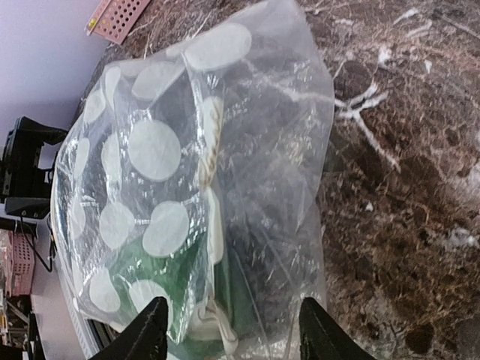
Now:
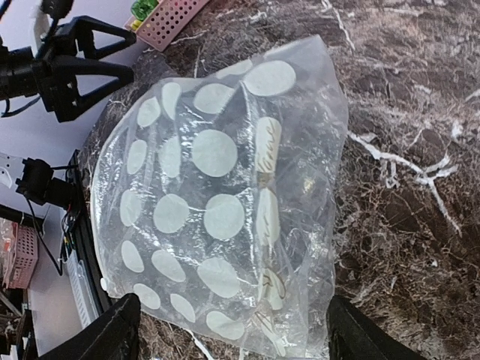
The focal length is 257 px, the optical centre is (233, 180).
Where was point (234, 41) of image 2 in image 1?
[176, 21]
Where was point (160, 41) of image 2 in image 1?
[117, 34]
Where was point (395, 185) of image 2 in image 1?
[316, 125]
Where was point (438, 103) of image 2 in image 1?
[361, 32]
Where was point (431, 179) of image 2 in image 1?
[357, 112]
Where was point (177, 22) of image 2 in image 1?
[131, 13]
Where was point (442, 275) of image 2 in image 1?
[380, 220]
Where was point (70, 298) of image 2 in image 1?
[60, 292]
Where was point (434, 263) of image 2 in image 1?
[369, 207]
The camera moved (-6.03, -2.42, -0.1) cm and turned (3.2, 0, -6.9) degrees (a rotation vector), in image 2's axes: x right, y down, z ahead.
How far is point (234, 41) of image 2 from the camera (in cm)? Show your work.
In image 1: (176, 21)
Lens distortion: too large to triangulate
Depth by eye ~ 34.9 cm
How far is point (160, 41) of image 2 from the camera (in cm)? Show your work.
In image 1: (117, 34)
Lens distortion: too large to triangulate
Depth by eye ~ 49.1 cm
